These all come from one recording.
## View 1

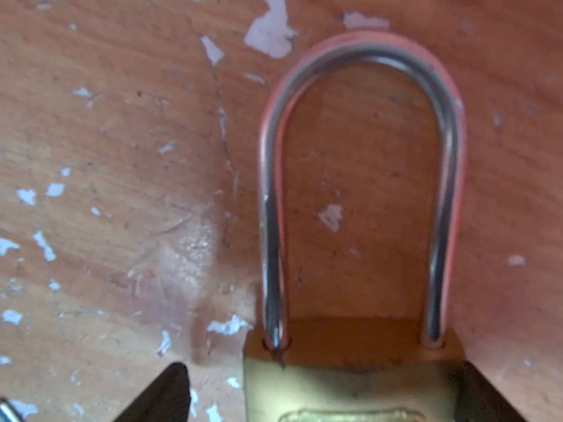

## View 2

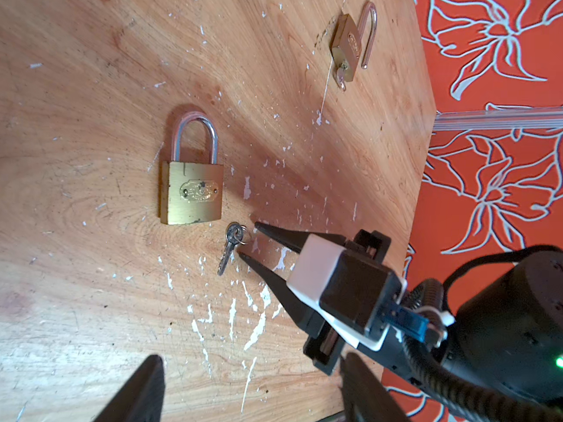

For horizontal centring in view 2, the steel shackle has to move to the right.
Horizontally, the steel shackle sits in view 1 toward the right.
